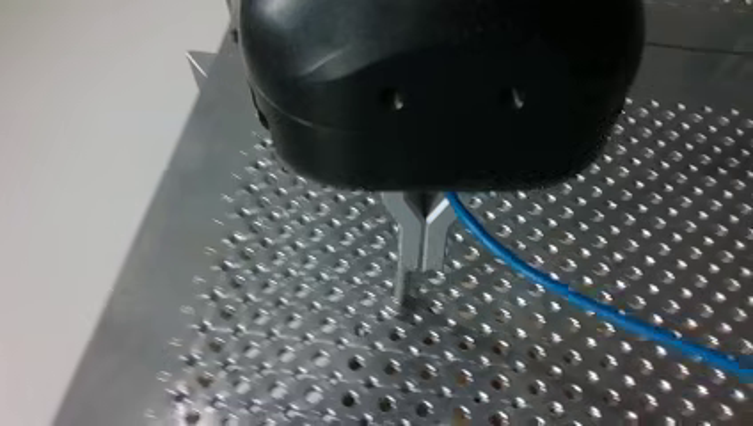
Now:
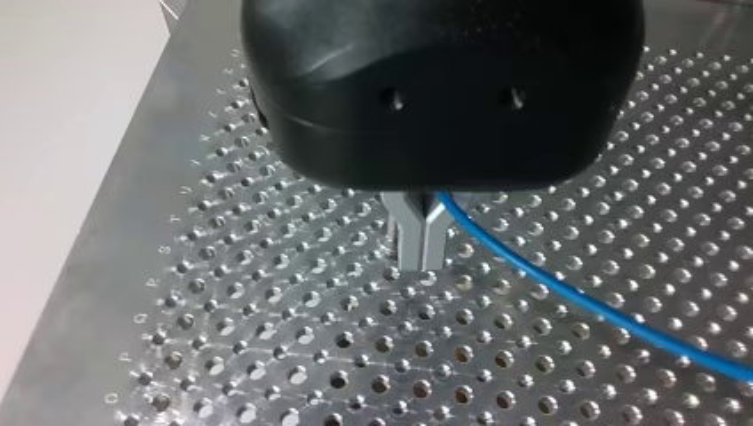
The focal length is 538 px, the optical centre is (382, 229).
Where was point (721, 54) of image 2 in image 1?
[729, 107]
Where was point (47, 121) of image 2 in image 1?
[81, 181]
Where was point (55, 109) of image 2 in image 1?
[89, 169]
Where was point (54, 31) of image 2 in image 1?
[86, 89]
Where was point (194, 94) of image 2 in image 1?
[217, 154]
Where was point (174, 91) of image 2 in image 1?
[199, 151]
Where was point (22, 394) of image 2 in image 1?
out of view
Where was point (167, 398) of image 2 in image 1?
out of view
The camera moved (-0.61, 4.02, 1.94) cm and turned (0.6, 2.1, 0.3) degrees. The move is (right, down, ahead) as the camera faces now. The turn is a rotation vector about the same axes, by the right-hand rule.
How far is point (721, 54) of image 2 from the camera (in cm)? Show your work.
In image 1: (729, 107)
Lens distortion: small
Corrected for the turn = (729, 107) rotated by (-0.6, -2.1, -0.3) degrees = (700, 114)
Parallax in y = 114 - 54 = 60 px
Pixels from centre = 114 - 229 = -115 px
Depth = (focal length * move down - pixels from centre * move ahead) / parallax = (538 * 4.02 - (-115) * 1.94) / 60 = (2162.76 - (-223.1)) / 60 = 2385.86 / 60 = 39.8 cm
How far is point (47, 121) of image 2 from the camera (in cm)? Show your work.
In image 1: (81, 181)
Lens distortion: small
Corrected for the turn = (81, 181) rotated by (-0.6, -2.1, -0.3) degrees = (55, 187)
Parallax in y = 187 - 121 = 66 px
Pixels from centre = 187 - 229 = -42 px
Depth = (focal length * move down - pixels from centre * move ahead) / parallax = (538 * 4.02 - (-42) * 1.94) / 66 = (2162.76 - (-81.48)) / 66 = 2244.24 / 66 = 34.0 cm
